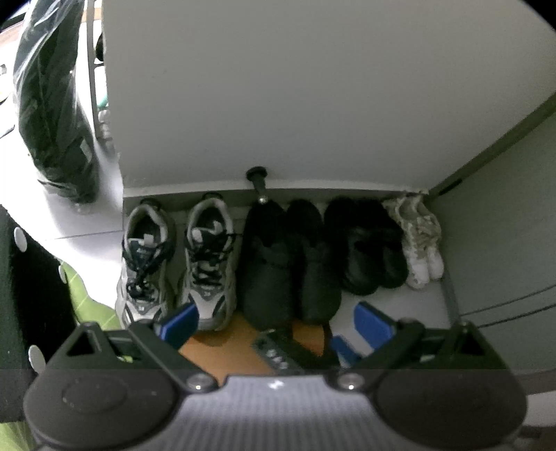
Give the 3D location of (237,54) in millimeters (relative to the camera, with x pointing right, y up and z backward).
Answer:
(-48, 220, -238)

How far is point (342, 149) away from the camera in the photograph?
1.560 feet

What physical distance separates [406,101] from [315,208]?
32.8 cm

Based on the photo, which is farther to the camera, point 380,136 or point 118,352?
point 380,136

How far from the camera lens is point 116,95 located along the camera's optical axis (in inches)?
9.05

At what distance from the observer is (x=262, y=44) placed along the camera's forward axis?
0.757 ft

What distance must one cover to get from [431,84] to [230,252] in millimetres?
462

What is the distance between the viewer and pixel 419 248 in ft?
2.169

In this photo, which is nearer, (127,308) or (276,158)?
(127,308)

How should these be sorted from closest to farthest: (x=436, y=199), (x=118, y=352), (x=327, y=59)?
(x=118, y=352) → (x=327, y=59) → (x=436, y=199)

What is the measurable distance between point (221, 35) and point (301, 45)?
97 mm

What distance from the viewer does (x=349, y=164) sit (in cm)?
54.0

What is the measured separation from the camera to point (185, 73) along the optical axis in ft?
0.792

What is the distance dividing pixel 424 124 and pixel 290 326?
0.507 meters

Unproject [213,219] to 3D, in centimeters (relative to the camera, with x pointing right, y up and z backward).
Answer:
(-11.4, 4.4, -43.9)

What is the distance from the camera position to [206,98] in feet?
0.955

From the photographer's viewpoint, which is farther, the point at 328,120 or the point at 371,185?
the point at 371,185

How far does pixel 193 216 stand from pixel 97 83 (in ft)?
1.339

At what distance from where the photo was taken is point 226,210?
44.4 cm

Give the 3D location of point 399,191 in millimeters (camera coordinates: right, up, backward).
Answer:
(352, 156, -693)

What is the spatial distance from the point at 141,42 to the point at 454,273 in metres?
0.977

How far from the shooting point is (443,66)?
27.8 cm

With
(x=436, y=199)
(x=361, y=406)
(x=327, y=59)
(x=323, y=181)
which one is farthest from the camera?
(x=436, y=199)
